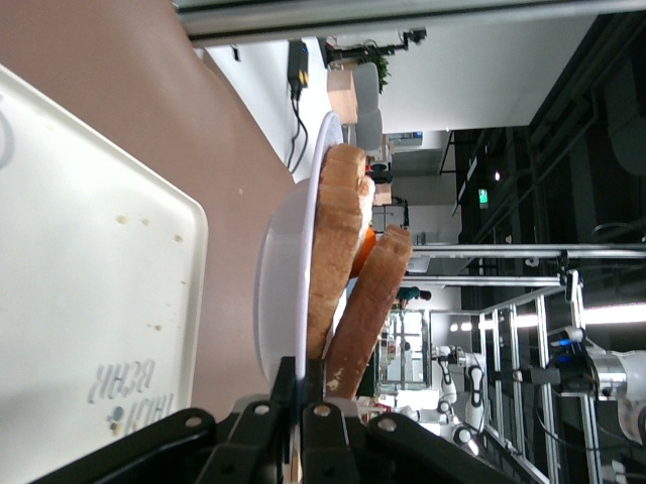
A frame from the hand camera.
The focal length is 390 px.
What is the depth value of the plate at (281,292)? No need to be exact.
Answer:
About 16 centimetres.
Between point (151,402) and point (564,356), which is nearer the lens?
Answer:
Point (151,402) is closer.
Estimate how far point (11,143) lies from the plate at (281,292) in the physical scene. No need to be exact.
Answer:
Around 22 centimetres.
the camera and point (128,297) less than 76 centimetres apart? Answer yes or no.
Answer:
Yes.
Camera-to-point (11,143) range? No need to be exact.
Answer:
Depth: 25 centimetres.
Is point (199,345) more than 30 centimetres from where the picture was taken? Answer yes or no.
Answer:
Yes.
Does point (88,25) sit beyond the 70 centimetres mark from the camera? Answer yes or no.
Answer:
No.
